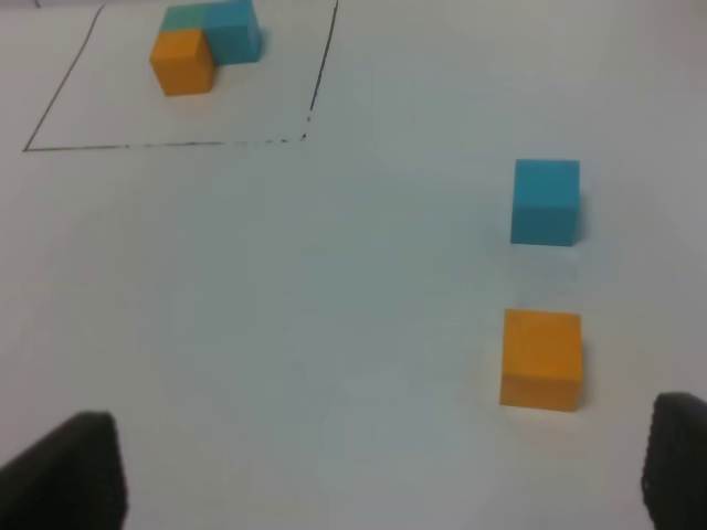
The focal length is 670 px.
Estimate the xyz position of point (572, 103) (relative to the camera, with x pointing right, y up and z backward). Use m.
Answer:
(0.167, 0.126, -0.524)

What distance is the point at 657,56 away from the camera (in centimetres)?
54.6

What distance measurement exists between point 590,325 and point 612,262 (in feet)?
0.167

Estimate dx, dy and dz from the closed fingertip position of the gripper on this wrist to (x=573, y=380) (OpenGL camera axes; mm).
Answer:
(109, -29, -226)

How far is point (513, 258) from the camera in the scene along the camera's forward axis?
1.442ft

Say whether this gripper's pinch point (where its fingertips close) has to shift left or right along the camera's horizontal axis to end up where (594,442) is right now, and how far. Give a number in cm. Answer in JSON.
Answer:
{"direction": "right", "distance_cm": 12.4}

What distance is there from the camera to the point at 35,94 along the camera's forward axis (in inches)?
24.43

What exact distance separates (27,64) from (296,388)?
18.18 inches

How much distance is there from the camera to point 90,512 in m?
0.106

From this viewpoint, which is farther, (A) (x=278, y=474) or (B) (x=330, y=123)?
(B) (x=330, y=123)

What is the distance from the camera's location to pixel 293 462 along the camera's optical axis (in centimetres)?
37.2

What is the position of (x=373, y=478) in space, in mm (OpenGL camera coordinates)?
(10, -114, -361)

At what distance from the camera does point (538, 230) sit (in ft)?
1.420

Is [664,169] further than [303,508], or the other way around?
[664,169]

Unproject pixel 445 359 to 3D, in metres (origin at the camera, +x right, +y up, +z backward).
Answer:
(0.053, -0.056, -0.400)

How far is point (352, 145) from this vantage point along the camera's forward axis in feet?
1.726

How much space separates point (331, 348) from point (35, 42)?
19.10 inches

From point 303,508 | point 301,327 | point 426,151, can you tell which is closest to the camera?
point 303,508

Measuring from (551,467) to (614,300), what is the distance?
11.6 centimetres

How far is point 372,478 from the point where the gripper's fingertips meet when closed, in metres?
0.255

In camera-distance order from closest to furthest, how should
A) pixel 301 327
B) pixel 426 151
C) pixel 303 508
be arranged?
pixel 303 508
pixel 301 327
pixel 426 151

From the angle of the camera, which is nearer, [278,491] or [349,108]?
[278,491]

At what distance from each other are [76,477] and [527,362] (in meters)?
0.285

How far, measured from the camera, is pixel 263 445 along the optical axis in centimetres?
38.0

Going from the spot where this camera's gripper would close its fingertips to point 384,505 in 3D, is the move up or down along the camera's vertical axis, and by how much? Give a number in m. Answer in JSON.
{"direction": "down", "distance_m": 0.094}

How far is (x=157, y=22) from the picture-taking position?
0.672 m

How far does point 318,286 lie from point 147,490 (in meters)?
0.159
